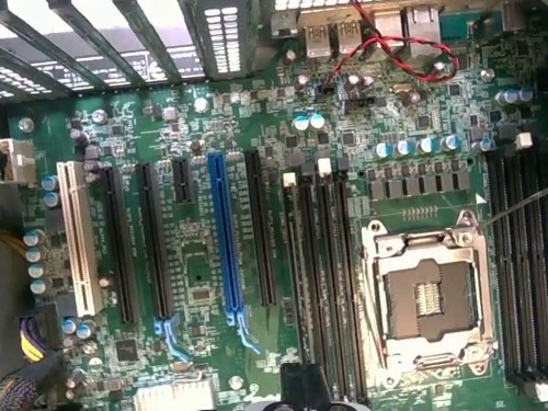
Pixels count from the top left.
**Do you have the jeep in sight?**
No

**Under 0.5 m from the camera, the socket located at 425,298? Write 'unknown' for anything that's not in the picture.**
Yes

